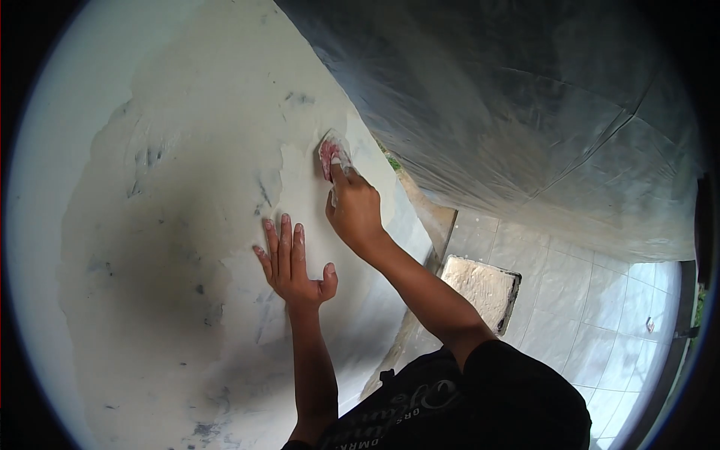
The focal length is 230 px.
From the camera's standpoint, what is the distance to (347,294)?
55.0 centimetres

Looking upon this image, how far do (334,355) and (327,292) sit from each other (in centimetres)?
36.6

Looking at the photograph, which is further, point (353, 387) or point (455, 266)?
point (455, 266)

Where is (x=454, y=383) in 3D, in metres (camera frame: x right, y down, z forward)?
(0.136, 0.220, 0.256)

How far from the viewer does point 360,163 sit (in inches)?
17.54

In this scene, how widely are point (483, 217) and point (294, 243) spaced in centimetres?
147.8

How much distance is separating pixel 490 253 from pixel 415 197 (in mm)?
719

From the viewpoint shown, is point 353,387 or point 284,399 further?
point 353,387

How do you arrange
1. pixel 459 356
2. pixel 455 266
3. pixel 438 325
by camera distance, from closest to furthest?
pixel 459 356, pixel 438 325, pixel 455 266

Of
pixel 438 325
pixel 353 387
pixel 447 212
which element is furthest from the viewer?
pixel 447 212

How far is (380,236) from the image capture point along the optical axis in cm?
34.1

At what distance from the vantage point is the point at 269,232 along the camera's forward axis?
0.959 ft

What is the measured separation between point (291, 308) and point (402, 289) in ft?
0.605

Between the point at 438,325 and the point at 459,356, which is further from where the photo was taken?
the point at 438,325

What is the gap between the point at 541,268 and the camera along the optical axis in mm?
1100

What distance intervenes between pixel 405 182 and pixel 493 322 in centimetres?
129.3

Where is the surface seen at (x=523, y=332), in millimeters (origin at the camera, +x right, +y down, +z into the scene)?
(994, 621, 1036)

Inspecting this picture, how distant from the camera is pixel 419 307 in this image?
34.4 centimetres

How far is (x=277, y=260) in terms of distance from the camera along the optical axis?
30.3cm

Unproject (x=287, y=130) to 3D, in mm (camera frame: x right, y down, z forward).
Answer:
(-101, -141, 291)

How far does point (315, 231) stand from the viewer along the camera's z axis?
393 millimetres

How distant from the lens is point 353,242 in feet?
1.093

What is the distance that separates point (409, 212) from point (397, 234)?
92 mm
